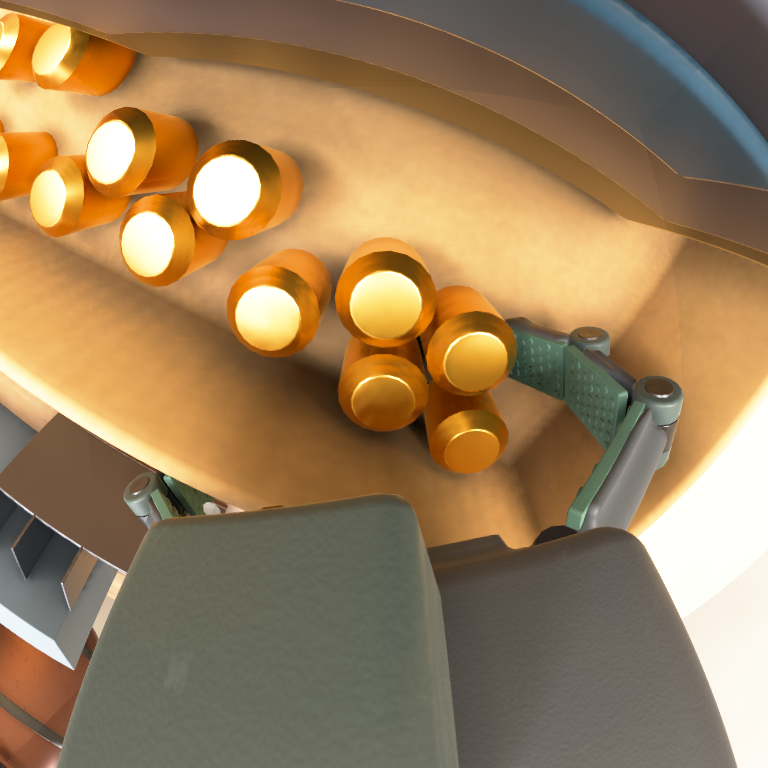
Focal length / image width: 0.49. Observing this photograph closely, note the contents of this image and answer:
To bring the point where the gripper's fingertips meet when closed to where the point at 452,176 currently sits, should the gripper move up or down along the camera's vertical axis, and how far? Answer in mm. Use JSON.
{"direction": "up", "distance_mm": 68}

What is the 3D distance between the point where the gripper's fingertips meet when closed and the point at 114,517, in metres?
0.178

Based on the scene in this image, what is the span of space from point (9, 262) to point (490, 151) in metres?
0.198

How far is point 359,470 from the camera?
0.410 ft

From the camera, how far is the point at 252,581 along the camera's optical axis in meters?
0.027

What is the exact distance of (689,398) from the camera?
10.5 cm

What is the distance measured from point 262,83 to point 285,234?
62 mm

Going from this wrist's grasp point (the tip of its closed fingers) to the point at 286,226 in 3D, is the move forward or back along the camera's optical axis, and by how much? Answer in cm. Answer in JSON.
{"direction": "back", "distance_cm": 3.9}

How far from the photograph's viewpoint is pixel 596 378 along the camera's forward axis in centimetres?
10.4

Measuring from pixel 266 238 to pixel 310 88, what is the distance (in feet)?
0.201

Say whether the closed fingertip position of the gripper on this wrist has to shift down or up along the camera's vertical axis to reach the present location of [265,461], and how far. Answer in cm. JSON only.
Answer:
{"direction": "down", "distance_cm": 3.2}

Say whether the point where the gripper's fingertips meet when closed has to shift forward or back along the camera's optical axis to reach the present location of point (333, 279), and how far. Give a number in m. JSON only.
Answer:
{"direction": "back", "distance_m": 0.028}

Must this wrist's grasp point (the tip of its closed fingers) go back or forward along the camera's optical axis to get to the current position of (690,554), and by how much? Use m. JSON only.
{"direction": "forward", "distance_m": 0.121}

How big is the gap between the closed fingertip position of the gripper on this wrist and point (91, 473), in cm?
19.1

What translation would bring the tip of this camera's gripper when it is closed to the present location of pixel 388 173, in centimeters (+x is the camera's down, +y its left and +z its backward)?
(-6.8, -0.4, 4.8)

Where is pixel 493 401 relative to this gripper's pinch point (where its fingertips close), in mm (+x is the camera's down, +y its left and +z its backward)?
(16, -47, 22)

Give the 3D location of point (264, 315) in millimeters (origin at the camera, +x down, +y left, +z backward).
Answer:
(-21, 37, -112)

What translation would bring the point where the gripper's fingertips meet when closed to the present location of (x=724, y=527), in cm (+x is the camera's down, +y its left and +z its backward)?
(16.7, -37.7, -10.3)

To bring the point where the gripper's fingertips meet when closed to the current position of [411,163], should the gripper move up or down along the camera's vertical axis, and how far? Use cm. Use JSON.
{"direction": "up", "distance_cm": 7.1}

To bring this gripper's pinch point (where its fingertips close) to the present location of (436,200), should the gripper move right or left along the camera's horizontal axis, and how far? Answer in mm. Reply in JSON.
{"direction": "right", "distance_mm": 22}
